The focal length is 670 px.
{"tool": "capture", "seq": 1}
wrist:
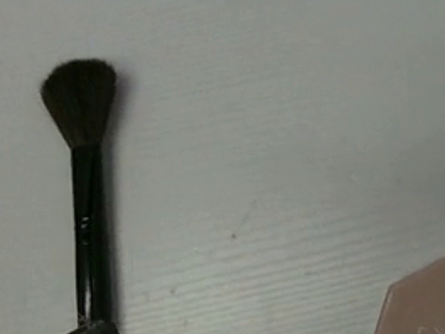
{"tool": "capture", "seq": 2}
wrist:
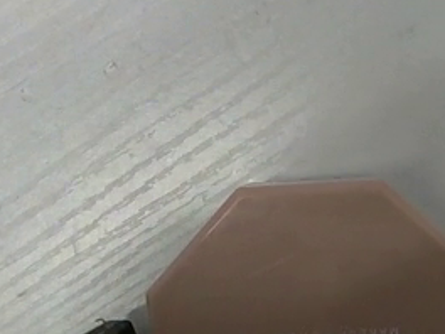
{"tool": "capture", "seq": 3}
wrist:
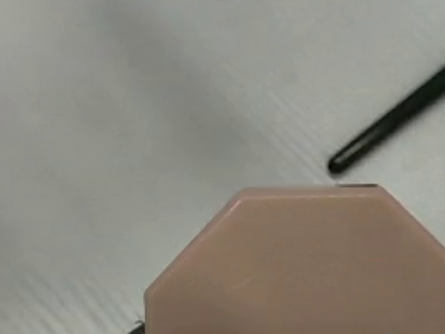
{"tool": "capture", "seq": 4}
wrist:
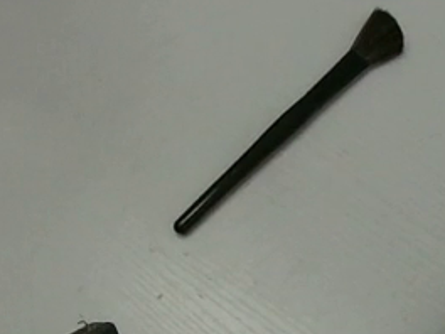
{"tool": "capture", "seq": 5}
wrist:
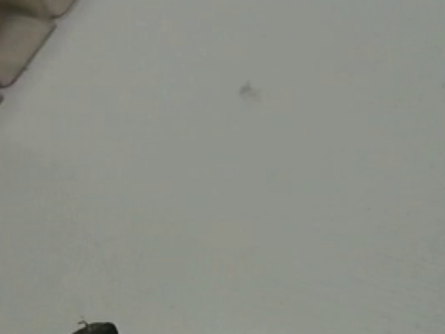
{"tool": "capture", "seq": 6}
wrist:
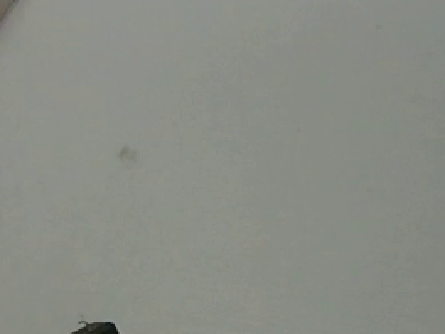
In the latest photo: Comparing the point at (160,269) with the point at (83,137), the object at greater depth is the point at (83,137).
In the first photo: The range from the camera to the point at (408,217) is 269 millimetres.
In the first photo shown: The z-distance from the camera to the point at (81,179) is 305 millimetres.
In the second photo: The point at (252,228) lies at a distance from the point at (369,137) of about 40 millimetres.
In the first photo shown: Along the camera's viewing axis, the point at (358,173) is 280 millimetres out.
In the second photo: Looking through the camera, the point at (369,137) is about 143 millimetres away.
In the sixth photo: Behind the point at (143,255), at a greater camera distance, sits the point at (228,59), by 109 millimetres.
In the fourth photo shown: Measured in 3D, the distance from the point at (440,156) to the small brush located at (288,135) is 81 millimetres.
